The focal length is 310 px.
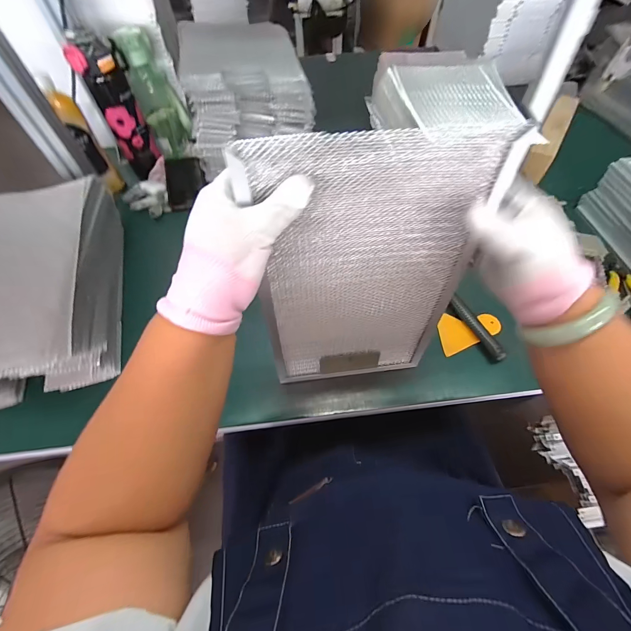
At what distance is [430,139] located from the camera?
21.5 centimetres

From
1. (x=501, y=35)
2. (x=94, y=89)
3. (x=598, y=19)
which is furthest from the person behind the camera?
(x=501, y=35)

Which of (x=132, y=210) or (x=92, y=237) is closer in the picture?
(x=92, y=237)

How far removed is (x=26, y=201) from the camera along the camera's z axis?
0.486m

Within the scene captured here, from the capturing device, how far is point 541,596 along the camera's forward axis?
172mm

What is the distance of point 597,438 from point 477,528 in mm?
140

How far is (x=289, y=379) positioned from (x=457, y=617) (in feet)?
1.066

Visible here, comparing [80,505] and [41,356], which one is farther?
[41,356]

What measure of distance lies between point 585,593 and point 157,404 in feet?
0.920

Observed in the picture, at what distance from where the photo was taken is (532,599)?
170mm

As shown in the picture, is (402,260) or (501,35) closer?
(402,260)

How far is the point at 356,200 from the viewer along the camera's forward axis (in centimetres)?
24.7

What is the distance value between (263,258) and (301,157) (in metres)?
0.073

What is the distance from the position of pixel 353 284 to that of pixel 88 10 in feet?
2.576

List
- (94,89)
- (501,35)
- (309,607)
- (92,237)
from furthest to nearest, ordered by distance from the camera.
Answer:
(501,35) → (94,89) → (92,237) → (309,607)

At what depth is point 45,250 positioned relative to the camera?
0.424 meters

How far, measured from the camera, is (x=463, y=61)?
0.703 meters

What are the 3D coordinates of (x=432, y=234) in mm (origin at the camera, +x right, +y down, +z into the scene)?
(104, -72, 277)

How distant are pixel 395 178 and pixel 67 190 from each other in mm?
531

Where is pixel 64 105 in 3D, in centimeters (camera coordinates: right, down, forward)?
(-46.0, -38.5, 56.8)

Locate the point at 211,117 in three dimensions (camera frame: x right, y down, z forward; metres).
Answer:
(-0.176, -0.336, 0.525)

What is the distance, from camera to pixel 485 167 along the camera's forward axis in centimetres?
22.5

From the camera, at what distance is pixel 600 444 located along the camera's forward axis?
10.31 inches
